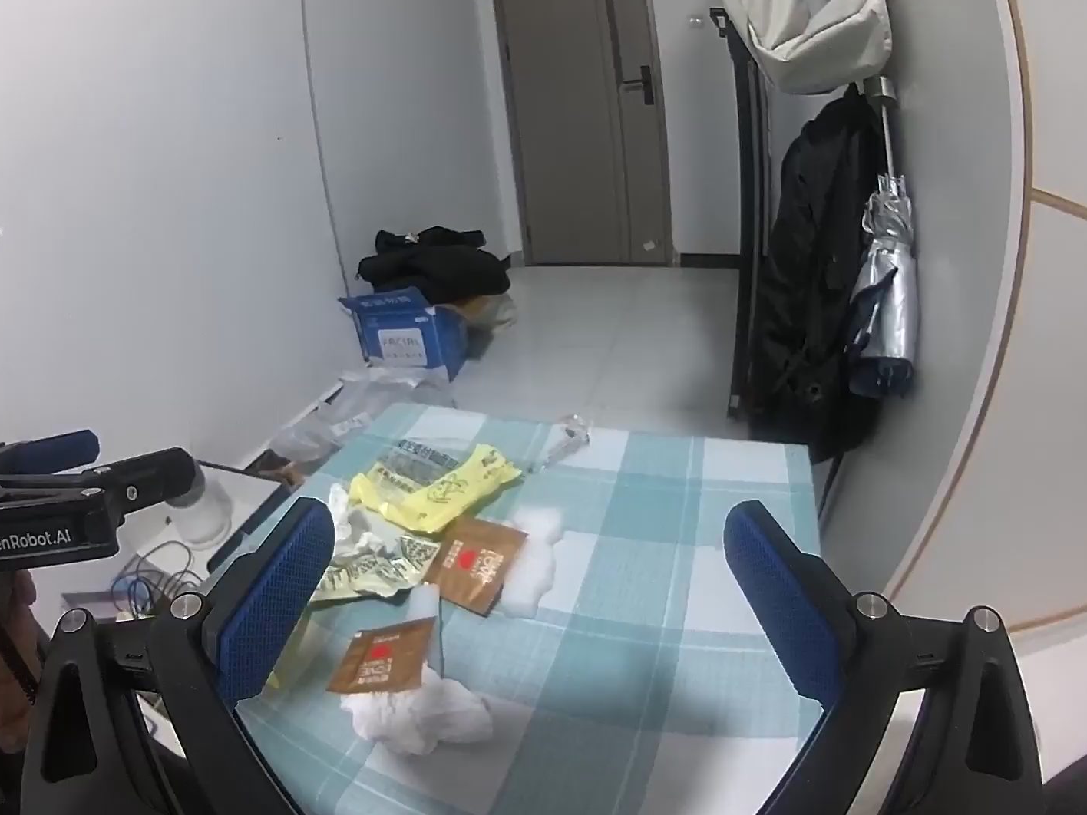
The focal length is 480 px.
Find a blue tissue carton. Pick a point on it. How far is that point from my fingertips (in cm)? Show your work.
Where the fingertips would meet: pixel (536, 496), depth ≈ 12.9 cm
Blue tissue carton: pixel (401, 331), depth ≈ 136.9 cm
Forward = object depth - fingertip depth = 136.9 - 12.9 = 124.0 cm
Right of the fingertips ≈ -38.9 cm
Down from the fingertips ≈ -14.1 cm
Straight-line distance = √(forward² + right² + down²) = √(124.0² + (-38.9)² + (-14.1)²) = 130.7 cm
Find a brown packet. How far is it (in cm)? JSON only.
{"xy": [478, 552], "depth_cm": 29.0}
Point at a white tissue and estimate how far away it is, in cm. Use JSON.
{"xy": [410, 722], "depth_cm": 18.2}
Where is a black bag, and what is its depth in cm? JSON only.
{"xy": [797, 400], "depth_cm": 44.8}
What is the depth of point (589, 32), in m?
1.93
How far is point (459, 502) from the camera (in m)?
0.33
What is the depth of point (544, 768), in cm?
17.3
